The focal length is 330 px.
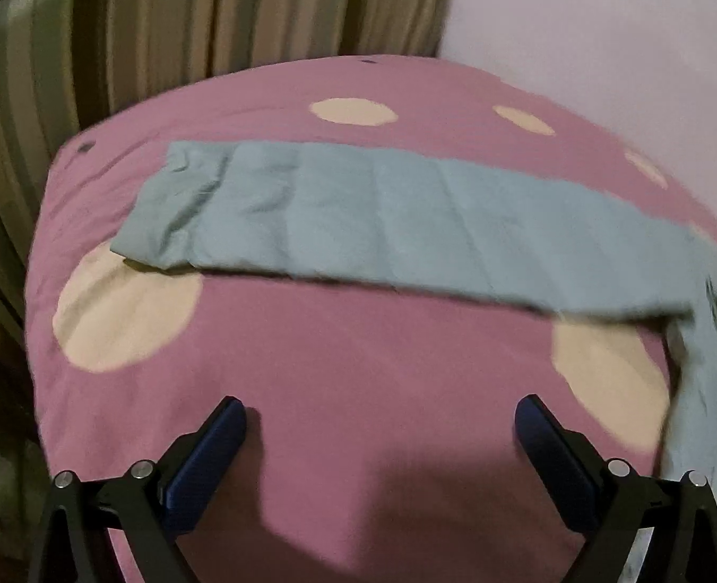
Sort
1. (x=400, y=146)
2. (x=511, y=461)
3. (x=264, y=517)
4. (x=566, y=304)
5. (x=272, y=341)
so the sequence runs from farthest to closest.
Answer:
1. (x=400, y=146)
2. (x=566, y=304)
3. (x=272, y=341)
4. (x=511, y=461)
5. (x=264, y=517)

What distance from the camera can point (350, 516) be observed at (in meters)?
0.094

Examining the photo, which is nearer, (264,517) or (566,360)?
(264,517)

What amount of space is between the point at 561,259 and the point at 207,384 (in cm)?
21.7

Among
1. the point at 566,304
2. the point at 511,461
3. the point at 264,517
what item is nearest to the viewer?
the point at 264,517

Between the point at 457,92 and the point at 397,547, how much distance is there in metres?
0.615

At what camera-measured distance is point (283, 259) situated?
161mm

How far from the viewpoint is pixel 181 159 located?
0.197 meters

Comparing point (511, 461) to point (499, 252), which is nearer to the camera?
point (511, 461)

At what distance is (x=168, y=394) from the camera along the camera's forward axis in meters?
0.112

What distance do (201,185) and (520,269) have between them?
8.00 inches

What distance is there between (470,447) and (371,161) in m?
0.197

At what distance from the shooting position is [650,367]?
0.479 feet

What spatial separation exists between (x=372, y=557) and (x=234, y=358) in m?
0.095

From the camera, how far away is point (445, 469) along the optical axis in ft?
0.353

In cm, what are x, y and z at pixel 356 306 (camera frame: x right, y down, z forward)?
(-0.1, 0.7, 15.5)

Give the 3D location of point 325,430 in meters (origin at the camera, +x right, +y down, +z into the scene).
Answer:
(-0.013, 0.052, 0.115)

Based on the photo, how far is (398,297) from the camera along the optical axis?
0.530 ft

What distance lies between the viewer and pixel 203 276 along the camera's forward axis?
156 mm

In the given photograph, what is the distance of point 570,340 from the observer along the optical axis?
15.4cm

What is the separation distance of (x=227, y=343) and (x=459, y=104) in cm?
47.3

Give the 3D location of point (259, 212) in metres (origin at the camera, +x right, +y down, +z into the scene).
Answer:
(-0.057, -0.045, 0.177)

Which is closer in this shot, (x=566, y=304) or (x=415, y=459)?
(x=415, y=459)
